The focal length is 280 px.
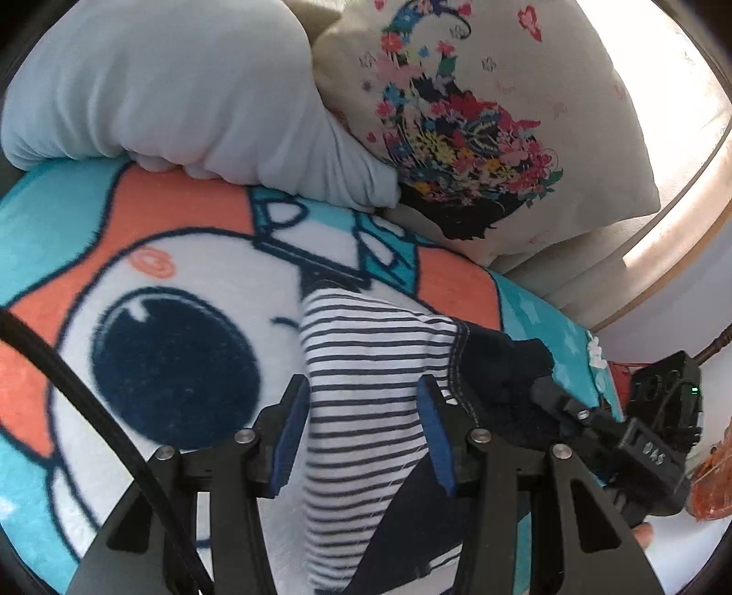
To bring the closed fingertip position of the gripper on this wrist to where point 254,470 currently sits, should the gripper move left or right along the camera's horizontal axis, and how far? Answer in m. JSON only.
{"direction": "left", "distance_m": 0.030}

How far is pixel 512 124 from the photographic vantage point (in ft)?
0.48

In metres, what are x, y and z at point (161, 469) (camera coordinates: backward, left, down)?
(-0.053, 0.056, 0.045)

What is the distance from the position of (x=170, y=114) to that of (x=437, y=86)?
7.01 inches

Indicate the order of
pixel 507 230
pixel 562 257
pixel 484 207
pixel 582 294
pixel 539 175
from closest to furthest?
pixel 539 175
pixel 484 207
pixel 507 230
pixel 562 257
pixel 582 294

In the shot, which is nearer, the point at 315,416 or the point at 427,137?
the point at 315,416

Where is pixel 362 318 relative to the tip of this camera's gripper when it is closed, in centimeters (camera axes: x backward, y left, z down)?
(-0.4, 0.1, -3.0)

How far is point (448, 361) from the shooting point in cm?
14.4

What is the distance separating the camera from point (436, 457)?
3.17 inches

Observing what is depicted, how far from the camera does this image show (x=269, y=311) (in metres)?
0.17

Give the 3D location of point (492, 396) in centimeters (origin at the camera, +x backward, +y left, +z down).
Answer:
(-15.9, -8.1, 5.6)

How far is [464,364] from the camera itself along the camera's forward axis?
158mm

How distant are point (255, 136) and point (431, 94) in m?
0.12

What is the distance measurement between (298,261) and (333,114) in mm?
129

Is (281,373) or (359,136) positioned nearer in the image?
(281,373)

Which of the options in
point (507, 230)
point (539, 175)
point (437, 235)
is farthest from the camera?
point (437, 235)

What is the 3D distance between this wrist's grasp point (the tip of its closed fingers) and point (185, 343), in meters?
0.10

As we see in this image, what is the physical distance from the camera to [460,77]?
0.13 metres

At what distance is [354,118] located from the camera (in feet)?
0.62

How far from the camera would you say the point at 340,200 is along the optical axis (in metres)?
0.25

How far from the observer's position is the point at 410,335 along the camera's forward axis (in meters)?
0.14

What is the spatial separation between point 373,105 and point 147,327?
214mm

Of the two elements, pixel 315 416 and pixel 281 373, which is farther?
pixel 281 373

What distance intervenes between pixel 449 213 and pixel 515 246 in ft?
0.34

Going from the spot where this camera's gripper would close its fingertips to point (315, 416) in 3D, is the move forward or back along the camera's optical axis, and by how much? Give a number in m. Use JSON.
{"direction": "back", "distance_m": 0.019}

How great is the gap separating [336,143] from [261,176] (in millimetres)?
66

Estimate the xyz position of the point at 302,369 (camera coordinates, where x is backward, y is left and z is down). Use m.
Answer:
(-0.163, 0.037, 0.037)
